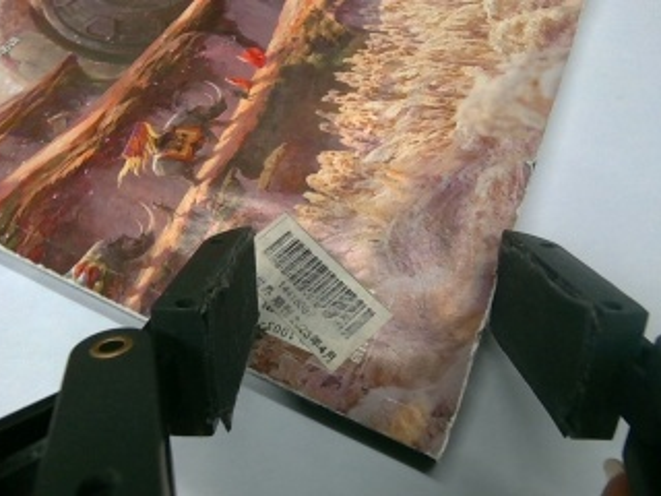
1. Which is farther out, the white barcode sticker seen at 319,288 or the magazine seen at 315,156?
The magazine.
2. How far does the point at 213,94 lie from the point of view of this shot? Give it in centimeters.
14.1 cm.
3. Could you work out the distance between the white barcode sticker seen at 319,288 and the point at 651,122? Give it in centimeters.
11.9 cm.
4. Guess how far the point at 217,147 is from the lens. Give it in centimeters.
12.8 cm.
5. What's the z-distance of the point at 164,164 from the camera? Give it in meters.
0.126 m.
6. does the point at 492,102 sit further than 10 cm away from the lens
Yes.
